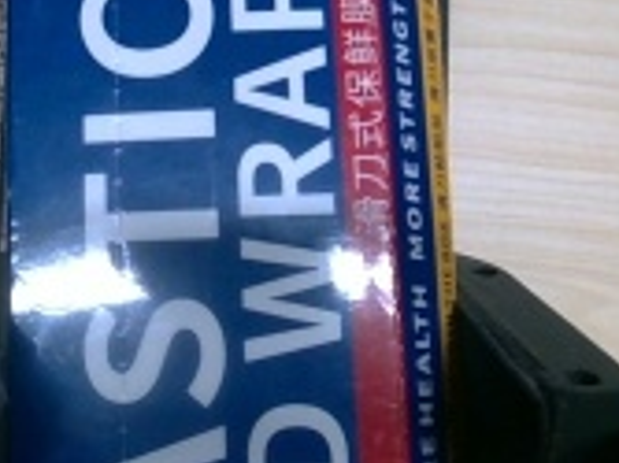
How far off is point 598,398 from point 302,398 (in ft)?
0.087

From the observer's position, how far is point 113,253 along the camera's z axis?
8.2 centimetres

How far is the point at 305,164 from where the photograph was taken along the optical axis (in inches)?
3.40

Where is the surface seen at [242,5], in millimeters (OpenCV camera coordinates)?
(-8, -24, 88)

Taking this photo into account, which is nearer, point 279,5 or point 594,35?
point 279,5

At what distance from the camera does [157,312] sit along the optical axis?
81 mm

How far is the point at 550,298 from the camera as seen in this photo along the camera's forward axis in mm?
385

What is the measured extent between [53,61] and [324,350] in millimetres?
42

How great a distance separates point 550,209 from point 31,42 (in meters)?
0.332

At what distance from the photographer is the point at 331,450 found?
0.268ft

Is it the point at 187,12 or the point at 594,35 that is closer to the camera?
the point at 187,12

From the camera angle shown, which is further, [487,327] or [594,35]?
[594,35]

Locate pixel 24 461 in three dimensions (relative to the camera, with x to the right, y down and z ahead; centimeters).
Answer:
(-2.9, 2.3, 7.7)

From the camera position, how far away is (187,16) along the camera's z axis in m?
0.087

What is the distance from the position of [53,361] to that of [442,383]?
0.131 ft

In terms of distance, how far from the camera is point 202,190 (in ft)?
0.276

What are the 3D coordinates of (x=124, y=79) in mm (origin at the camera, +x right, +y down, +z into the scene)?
(-20, -16, 85)

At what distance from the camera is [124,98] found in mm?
84

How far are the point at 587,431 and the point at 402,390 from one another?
0.056 ft

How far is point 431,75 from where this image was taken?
0.092 m
